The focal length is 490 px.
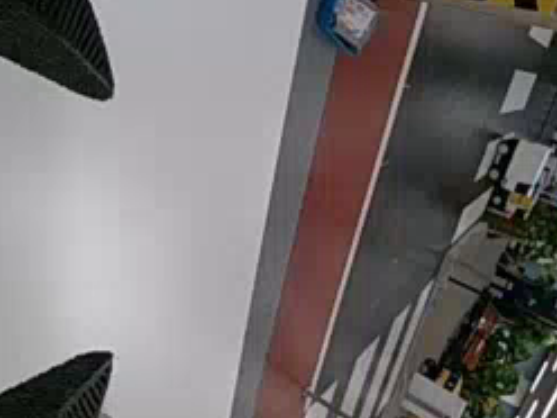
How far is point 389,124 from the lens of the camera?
298.9 cm

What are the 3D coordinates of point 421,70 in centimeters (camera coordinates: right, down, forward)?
(92.7, -89.4, 312.6)

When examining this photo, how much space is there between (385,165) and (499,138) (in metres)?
4.091

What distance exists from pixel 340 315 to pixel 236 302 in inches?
124.92

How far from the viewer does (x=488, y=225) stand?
8.188m

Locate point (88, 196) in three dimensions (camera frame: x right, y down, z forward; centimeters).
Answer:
(-13.3, -0.8, 35.1)

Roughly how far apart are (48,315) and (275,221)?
1.908m

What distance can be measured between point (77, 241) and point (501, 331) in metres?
11.461

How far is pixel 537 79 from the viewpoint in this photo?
7076 millimetres

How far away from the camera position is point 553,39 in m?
6.895

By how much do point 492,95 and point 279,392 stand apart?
389.1cm

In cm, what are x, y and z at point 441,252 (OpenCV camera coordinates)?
(208.3, 56.1, 608.1)

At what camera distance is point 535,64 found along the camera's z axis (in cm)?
656.9

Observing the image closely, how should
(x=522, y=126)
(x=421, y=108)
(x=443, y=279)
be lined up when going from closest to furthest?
(x=421, y=108) < (x=443, y=279) < (x=522, y=126)

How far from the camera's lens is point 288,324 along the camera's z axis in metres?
2.893

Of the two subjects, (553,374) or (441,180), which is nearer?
(441,180)

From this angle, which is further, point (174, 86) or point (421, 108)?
point (421, 108)

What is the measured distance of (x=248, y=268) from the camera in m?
0.578

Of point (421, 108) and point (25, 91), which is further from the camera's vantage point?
point (421, 108)

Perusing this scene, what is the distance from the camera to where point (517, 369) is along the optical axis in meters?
10.812

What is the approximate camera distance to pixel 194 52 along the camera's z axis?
1.254 ft

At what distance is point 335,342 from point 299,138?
217.5 centimetres

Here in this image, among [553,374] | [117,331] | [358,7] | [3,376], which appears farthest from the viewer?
[553,374]
